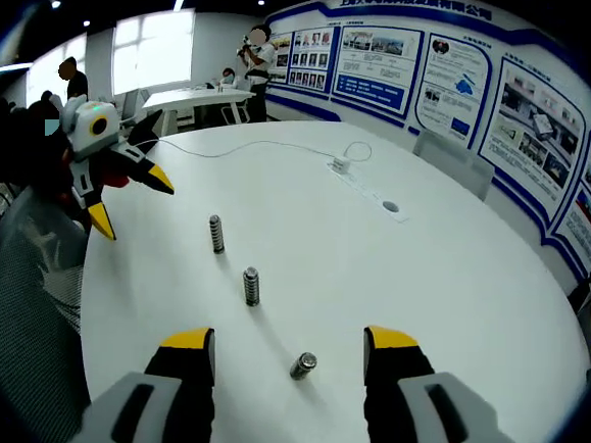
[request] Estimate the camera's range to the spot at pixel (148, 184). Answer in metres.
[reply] 0.234 metres
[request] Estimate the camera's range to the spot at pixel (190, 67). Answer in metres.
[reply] 3.018 metres
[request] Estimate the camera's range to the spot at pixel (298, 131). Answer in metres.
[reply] 0.816 metres
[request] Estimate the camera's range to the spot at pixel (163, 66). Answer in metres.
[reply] 2.705 metres
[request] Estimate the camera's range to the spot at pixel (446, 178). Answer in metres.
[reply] 0.725 metres
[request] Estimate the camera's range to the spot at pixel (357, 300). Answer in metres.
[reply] 0.252 metres
